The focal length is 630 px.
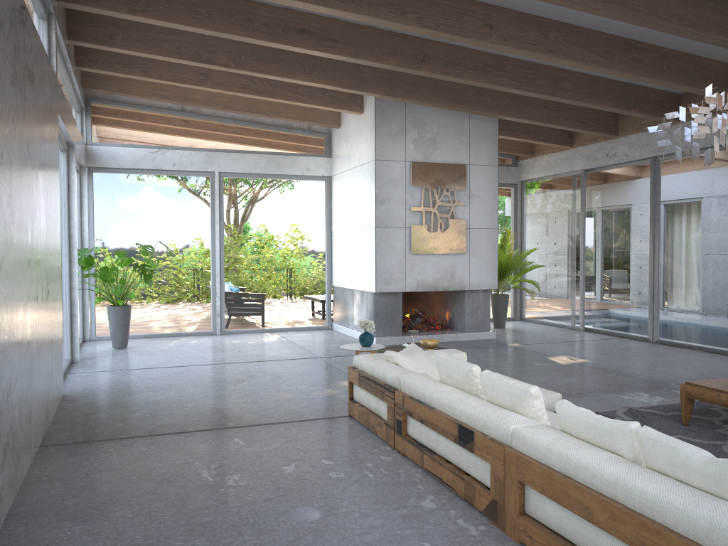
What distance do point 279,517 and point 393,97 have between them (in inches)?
253

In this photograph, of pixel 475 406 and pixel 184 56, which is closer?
pixel 475 406

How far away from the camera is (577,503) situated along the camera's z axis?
2543 mm

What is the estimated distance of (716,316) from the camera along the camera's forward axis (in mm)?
8363

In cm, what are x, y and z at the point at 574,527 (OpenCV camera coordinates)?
(86, 105, 259)

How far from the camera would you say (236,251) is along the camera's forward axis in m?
10.5

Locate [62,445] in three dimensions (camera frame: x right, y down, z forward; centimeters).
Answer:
(-216, 123, 450)

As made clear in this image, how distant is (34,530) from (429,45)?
20.4 feet

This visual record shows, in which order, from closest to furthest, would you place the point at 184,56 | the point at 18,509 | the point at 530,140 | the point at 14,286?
the point at 18,509 → the point at 14,286 → the point at 184,56 → the point at 530,140

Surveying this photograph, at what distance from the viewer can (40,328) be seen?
461 cm

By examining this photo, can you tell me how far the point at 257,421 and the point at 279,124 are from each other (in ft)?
22.3

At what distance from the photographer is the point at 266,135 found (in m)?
10.6

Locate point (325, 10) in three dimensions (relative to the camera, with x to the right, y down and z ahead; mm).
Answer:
(-347, -2395, 5749)

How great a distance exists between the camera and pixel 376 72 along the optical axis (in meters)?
8.36

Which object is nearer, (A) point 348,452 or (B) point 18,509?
(B) point 18,509

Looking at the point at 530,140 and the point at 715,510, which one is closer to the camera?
the point at 715,510

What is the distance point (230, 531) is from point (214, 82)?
22.9ft

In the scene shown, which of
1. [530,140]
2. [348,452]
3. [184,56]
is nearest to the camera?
[348,452]

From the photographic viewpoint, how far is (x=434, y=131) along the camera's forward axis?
9.36 meters

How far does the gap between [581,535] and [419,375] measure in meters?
1.79

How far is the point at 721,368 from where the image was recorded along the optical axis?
7281 millimetres

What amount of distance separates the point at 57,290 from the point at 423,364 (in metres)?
3.34

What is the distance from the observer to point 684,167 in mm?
8807
